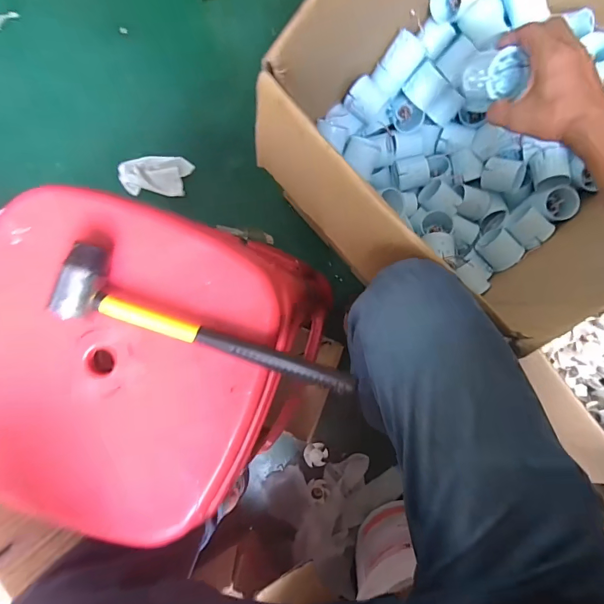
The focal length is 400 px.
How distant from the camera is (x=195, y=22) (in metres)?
0.787

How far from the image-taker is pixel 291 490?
0.758 m

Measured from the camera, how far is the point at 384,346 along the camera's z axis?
0.335 meters

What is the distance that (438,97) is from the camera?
0.632m

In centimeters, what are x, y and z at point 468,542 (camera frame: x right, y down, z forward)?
(13.6, 19.6, 32.6)

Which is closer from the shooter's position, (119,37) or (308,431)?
(308,431)

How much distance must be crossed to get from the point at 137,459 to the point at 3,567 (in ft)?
0.784

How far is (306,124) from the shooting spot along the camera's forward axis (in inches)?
14.70

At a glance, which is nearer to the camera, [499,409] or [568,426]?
[499,409]

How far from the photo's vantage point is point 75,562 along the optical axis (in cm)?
35.9

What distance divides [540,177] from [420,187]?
7.40 inches

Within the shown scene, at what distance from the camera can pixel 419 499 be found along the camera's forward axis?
37.3 cm

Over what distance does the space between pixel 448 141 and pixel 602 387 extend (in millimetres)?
473

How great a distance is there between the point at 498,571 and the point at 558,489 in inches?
3.23

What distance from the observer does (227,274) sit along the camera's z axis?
34.2 centimetres

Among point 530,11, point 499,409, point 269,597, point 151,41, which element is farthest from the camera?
point 151,41

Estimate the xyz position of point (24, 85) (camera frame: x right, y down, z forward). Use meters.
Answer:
(-0.557, -0.434, 0.804)

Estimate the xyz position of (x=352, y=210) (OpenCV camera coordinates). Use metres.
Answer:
(0.052, -0.094, 0.413)

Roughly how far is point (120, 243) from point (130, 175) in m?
0.498

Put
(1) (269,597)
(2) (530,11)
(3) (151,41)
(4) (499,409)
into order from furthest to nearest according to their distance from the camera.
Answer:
(3) (151,41) → (2) (530,11) → (1) (269,597) → (4) (499,409)

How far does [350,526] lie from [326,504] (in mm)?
58

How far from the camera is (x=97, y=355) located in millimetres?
338
